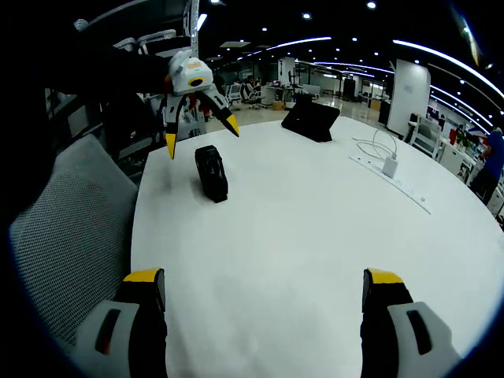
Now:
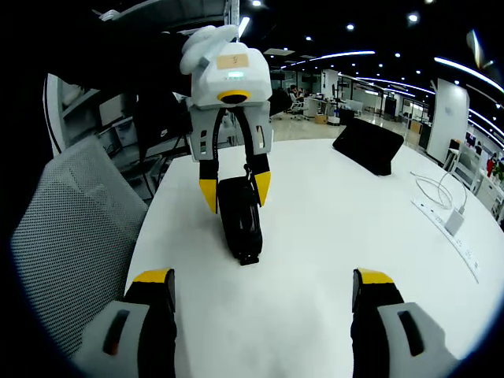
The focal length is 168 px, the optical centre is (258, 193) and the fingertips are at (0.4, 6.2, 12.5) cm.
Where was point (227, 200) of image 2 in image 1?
[202, 158]
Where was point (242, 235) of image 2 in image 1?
[214, 181]
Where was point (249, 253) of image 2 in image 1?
[220, 194]
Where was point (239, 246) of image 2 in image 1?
[212, 189]
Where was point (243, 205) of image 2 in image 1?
[213, 159]
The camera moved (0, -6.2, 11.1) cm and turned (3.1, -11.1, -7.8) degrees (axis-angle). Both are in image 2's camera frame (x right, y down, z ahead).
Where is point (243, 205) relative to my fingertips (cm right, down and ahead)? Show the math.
In image 1: (213, 159)
Lens distortion: too large to triangulate
Depth ≈ 18.3 cm
Right of the camera = (x - centre x) · depth / focal length = (243 - 258) · 18.3 / 168 = -1.6 cm
Down from the camera = (y - centre y) · depth / focal length = (205 - 193) · 18.3 / 168 = 1.3 cm
Offset = (right, down, depth) - fingertips = (-1.6, 1.3, 18.3) - (0.4, 6.2, 12.5) = (-2.0, -4.9, 5.8) cm
Is that point where the fingertips would close? no
